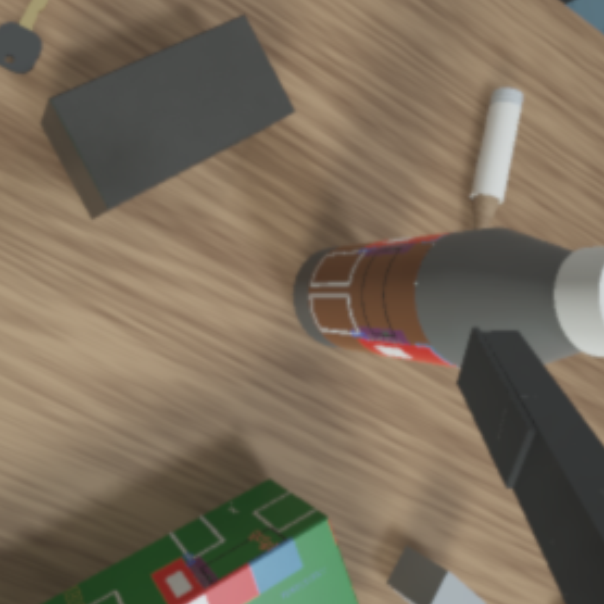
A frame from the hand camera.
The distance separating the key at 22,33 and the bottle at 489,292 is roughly 20.6 cm.
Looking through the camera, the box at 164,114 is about 22.5 cm away.
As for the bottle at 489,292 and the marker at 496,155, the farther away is the marker.
